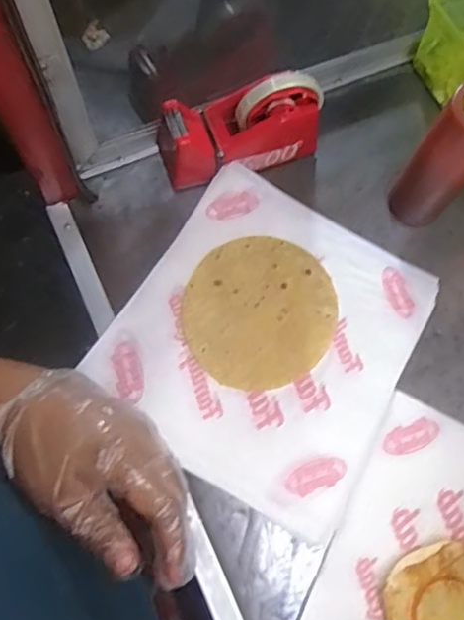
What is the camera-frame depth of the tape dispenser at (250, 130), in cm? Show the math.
Edge pixels: (157, 146), (322, 105)
Physical size across the line of sight ≈ 16.8 cm
Apparent size = √((322 − 157)² + (146 − 105)²) = 170 px
Focal length ≈ 560 px
Distance from the camera = focal length × physical size / apparent size = 560 × 16.8 / 170 = 55.3 cm
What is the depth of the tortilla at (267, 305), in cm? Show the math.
Edge pixels: (178, 314), (338, 314)
Physical size across the line of sight ≈ 15.2 cm
Apparent size = 338 − 178 = 160 px
Distance from the camera = focal length × physical size / apparent size = 560 × 15.2 / 160 = 53.2 cm
